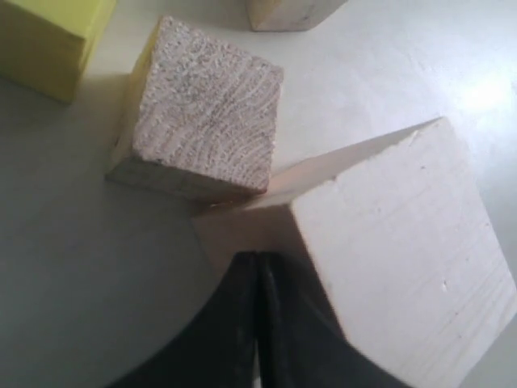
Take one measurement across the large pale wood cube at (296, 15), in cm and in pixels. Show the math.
True size ≈ 4.3 cm
Edge pixels: (249, 15), (329, 15)
Size in the image = 329 - 249 = 80 px
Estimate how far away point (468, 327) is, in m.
0.137
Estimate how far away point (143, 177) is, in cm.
14.5
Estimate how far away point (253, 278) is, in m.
0.098
